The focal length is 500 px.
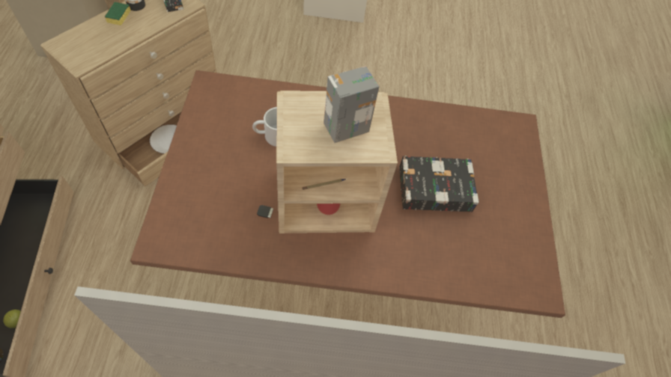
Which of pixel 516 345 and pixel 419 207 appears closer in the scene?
pixel 516 345

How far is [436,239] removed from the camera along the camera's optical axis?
57.25 inches

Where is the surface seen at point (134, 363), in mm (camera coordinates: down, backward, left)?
(690, -1964, 793)

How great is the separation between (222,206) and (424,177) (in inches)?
23.83

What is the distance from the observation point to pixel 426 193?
1465 millimetres

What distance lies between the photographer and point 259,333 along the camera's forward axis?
1191 millimetres

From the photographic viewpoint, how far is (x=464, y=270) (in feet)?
4.627

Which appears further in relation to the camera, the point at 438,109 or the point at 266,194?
the point at 438,109

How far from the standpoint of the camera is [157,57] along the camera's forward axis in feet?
6.967

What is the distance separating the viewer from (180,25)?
2107 mm

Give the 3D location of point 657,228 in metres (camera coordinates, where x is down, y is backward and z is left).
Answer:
(0.200, -2.491, -1.613)

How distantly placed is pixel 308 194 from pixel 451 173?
0.484m

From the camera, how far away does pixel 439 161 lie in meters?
1.529

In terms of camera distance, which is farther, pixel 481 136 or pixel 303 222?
pixel 481 136

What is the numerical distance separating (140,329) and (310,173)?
592 millimetres

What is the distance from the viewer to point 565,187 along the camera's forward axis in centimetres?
257.7

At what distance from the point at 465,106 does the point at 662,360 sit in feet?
4.778
